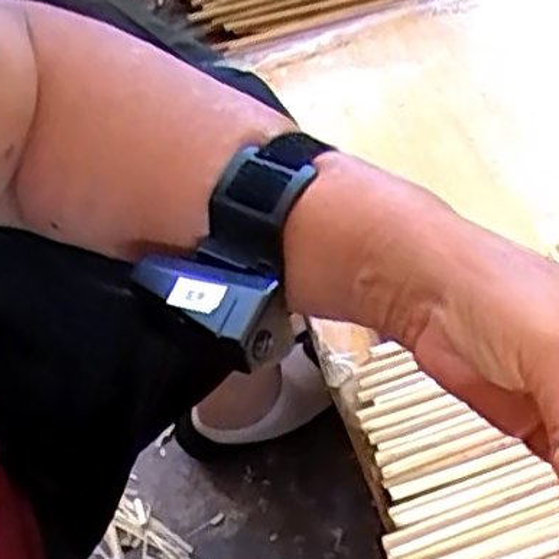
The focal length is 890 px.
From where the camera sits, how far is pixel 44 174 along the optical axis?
0.396 meters

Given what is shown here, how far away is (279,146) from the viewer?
361 mm

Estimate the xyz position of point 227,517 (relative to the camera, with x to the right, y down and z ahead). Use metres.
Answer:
(-0.046, 0.216, 0.822)

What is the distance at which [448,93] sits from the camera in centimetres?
72.9

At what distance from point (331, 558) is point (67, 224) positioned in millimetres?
489

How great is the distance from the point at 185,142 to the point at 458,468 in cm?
29.2

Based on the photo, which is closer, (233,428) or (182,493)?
(233,428)

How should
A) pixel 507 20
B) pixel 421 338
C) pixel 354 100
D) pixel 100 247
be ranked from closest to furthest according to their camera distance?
pixel 421 338
pixel 100 247
pixel 354 100
pixel 507 20

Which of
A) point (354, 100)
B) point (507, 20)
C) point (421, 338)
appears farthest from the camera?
point (507, 20)

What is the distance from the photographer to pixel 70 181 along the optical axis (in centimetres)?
39.1

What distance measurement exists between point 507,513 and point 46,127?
344 mm

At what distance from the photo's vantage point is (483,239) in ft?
1.034

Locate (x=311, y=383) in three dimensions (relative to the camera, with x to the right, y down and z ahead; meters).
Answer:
(0.029, 0.094, 0.811)

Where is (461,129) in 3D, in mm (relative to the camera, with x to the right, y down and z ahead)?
(148, -122, 714)

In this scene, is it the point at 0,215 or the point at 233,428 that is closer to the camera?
the point at 0,215

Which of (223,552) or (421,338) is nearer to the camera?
(421,338)

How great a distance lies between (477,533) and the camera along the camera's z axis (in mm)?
529

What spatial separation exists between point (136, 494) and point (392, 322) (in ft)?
1.823

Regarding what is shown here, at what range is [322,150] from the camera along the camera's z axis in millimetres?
362

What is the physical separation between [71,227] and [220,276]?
0.093m

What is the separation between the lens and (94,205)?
1.288 feet

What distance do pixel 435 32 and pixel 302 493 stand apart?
0.428m

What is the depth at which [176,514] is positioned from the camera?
2.710 ft
